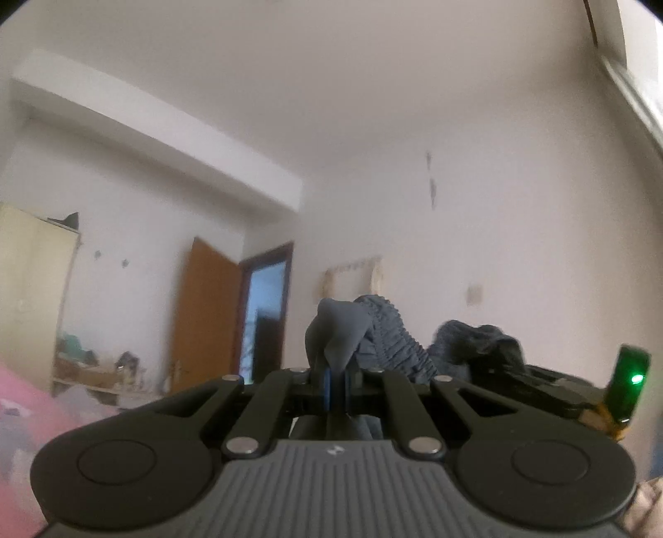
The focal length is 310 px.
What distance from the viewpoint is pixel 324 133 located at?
202.7 cm

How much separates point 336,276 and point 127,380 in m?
1.732

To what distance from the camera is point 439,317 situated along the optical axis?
58.39 inches

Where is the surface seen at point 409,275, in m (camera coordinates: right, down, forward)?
(0.418, -0.044, 1.648)

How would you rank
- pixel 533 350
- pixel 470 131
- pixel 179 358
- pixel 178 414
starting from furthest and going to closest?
pixel 179 358 > pixel 470 131 > pixel 533 350 > pixel 178 414

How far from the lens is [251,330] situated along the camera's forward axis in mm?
2612

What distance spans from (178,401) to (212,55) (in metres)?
2.019

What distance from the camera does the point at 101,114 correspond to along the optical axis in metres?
1.339

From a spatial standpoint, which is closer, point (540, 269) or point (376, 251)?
point (540, 269)

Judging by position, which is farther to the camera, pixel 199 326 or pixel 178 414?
pixel 199 326

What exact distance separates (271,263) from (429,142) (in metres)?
1.567

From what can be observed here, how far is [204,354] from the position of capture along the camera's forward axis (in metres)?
2.334

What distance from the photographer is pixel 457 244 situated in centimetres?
150.4

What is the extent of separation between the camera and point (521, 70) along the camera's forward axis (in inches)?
48.81

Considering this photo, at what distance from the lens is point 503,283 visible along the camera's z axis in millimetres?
1307

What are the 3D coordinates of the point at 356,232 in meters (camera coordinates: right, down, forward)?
(0.151, -0.327, 1.965)

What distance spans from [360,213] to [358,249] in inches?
10.02
